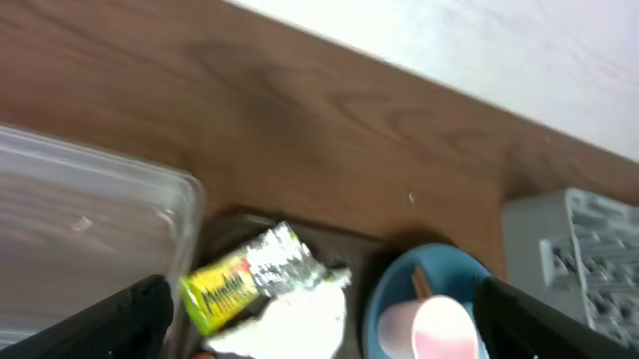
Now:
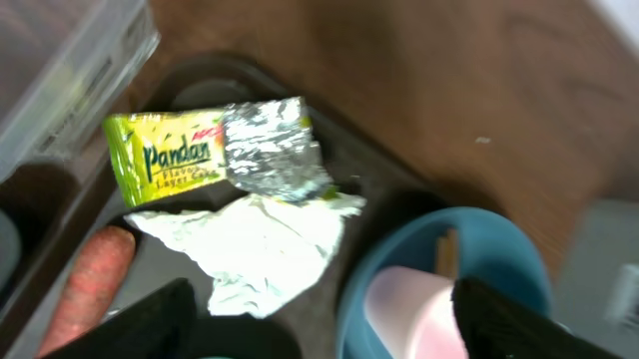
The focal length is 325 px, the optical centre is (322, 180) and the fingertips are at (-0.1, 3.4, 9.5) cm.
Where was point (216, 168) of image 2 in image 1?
[249, 288]
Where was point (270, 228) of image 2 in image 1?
[297, 315]
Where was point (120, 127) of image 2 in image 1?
[186, 286]
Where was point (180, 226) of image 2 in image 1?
[241, 338]
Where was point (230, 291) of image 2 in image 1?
out of view
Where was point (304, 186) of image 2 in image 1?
[309, 277]
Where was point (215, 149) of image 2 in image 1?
[245, 277]
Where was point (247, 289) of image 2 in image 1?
out of view
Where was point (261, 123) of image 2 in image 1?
[268, 248]
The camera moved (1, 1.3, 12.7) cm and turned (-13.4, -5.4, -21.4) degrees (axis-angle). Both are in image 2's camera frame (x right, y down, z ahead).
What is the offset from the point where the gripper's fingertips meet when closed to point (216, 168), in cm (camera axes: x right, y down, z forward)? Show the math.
Match in image 1: (249, 288)
Lens distortion: small
With the camera's turn undone = (249, 288) rotated by (13.4, 5.4, 21.4) degrees = (264, 183)
Disparity in x = 264 - 216 = 48 px
Pixels from centre = 264 - 322 = -58 px
Depth = (focal length × move right - pixels from centre × move ahead) / disparity = (325 × 1 - (-58) × 12.7) / 48 = (325 - (-736.6)) / 48 = 1061.6 / 48 = 22.1 cm
Right of the camera = (x - centre x) × depth / focal length = (216 - 322) × 22.1 / 325 = -7.2 cm
Down from the camera = (y - centre y) × depth / focal length = (168 - 180) × 22.1 / 325 = -0.8 cm
Offset = (right, down, depth) - fingertips = (-7.2, -0.8, 22.1) - (-0.1, 3.4, 9.5) = (-7.1, -4.2, 12.6) cm
If I closed now, would that point be between the fingertips? no
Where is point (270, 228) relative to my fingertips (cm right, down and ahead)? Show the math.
Match in image 1: (297, 315)
Lens distortion: small
With the camera's turn undone = (297, 315) rotated by (13.4, 5.4, 21.4) degrees = (297, 222)
Disparity in x = 297 - 270 = 27 px
Pixels from centre = 297 - 322 = -25 px
Depth = (focal length × move right - pixels from centre × move ahead) / disparity = (325 × 1 - (-25) × 12.7) / 27 = (325 - (-317.5)) / 27 = 642.5 / 27 = 23.8 cm
Right of the camera = (x - centre x) × depth / focal length = (270 - 322) × 23.8 / 325 = -3.8 cm
Down from the camera = (y - centre y) × depth / focal length = (228 - 180) × 23.8 / 325 = 3.5 cm
Offset = (right, down, depth) - fingertips = (-3.8, 3.5, 23.8) - (-0.1, 3.4, 9.5) = (-3.7, 0.1, 14.3) cm
If I closed now, would that point be between the fingertips? no
